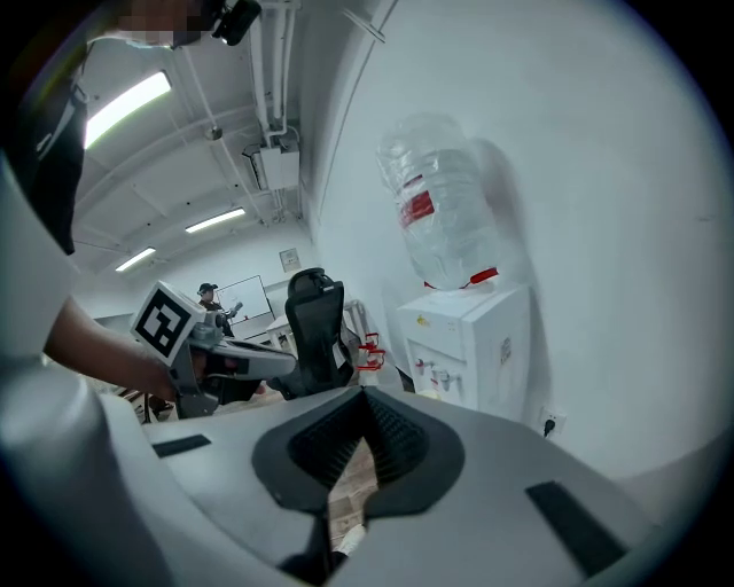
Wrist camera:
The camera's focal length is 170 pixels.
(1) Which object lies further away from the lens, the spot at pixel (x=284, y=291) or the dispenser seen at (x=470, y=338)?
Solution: Probably the spot at pixel (x=284, y=291).
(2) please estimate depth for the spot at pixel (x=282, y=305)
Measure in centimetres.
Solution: It's roughly 373.9cm from the lens.
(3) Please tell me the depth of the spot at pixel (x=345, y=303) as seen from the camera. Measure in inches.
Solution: 72.3in or so.
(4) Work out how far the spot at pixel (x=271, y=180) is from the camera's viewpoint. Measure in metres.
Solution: The spot at pixel (x=271, y=180) sits about 2.055m away.
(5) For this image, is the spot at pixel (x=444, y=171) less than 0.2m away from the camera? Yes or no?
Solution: No.
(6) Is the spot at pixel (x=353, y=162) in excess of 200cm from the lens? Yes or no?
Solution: No.
